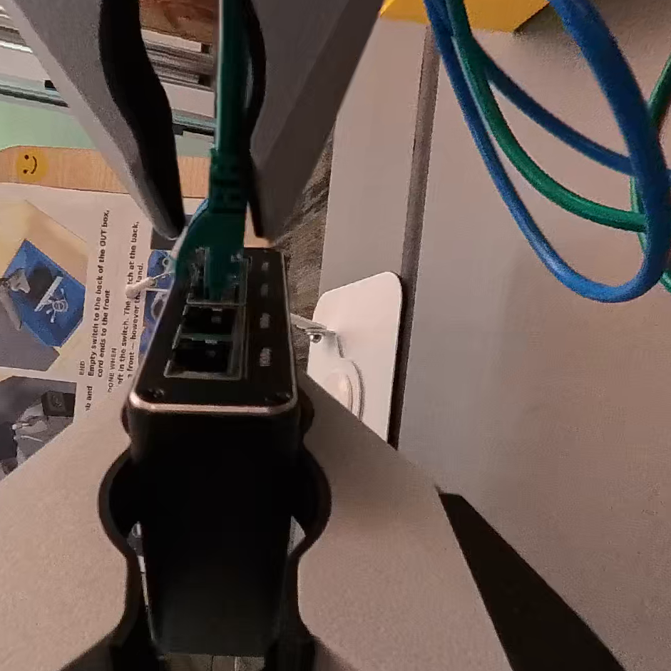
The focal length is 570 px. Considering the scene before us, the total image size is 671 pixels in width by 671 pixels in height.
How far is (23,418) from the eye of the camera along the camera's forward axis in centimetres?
39.7

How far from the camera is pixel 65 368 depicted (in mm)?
407

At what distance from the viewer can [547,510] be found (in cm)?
33.1

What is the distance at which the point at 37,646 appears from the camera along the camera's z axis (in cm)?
5.9

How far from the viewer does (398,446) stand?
0.466 meters

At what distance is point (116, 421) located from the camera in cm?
10.5

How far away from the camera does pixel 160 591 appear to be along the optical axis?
0.331 feet

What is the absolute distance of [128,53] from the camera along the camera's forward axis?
10.2 cm

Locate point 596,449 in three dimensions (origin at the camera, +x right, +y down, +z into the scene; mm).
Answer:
(126, 62, 314)

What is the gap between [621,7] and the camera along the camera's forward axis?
36.0 centimetres

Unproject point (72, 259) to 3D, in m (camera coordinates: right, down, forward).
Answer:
(-0.201, -0.054, 0.416)
